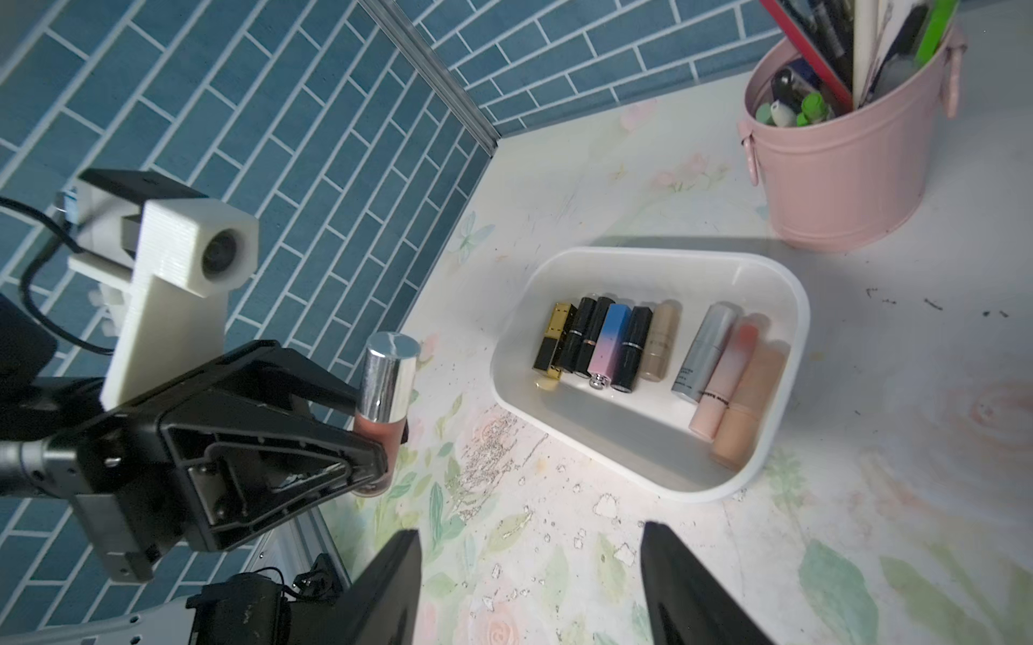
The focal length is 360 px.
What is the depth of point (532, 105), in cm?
66.0
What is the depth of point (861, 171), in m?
0.224
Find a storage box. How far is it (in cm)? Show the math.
Position in the image: (659, 254)
Edges: (522, 297), (785, 407)
Size in the image = sqrt((785 - 522)^2 + (407 - 297)^2) = 285 px
Actual size ≈ 24.3 cm
Distance from the camera = focal length * actual size / size in the image = 360 * 24.3 / 285 = 30.7 cm
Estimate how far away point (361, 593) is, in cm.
7.4
